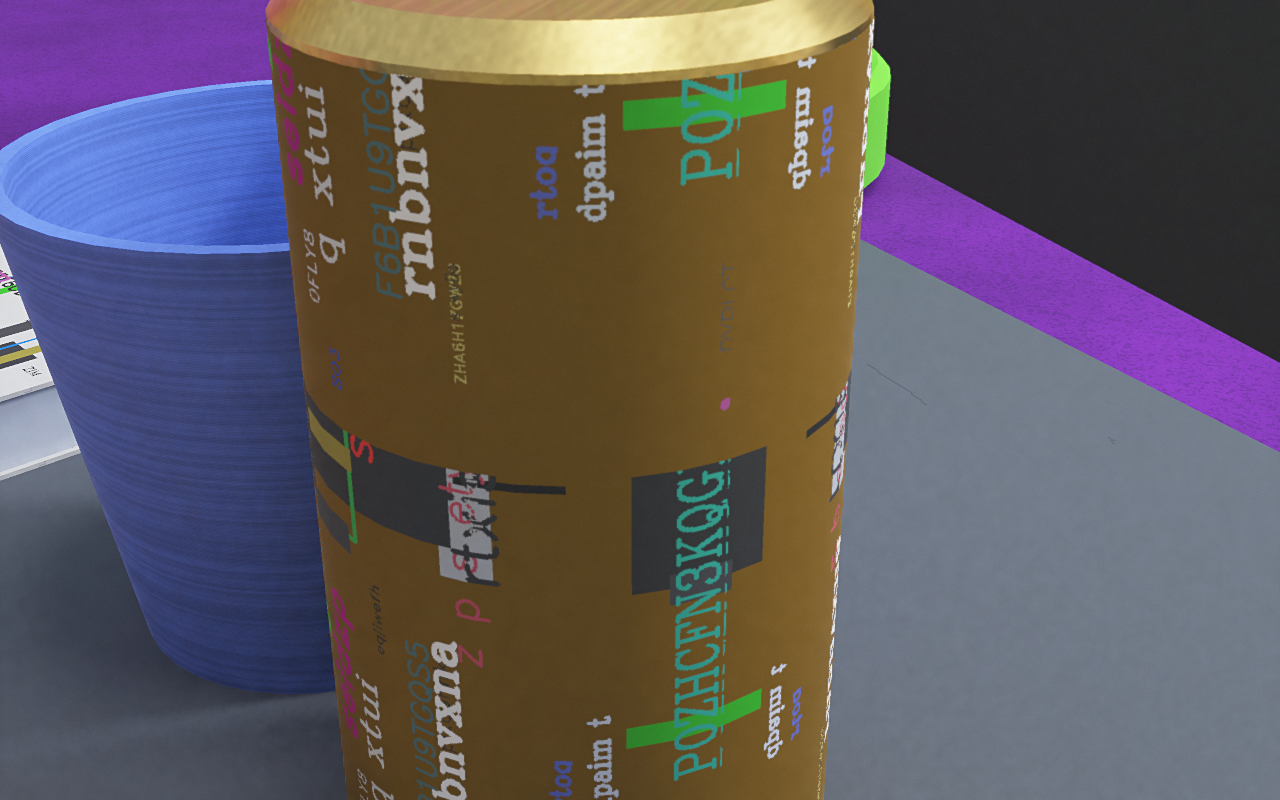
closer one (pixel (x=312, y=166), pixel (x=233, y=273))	pixel (x=312, y=166)
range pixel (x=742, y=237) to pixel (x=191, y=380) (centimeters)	9.7
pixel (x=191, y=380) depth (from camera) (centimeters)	22.0
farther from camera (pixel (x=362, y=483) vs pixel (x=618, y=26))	pixel (x=362, y=483)
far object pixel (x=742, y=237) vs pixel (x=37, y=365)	pixel (x=37, y=365)
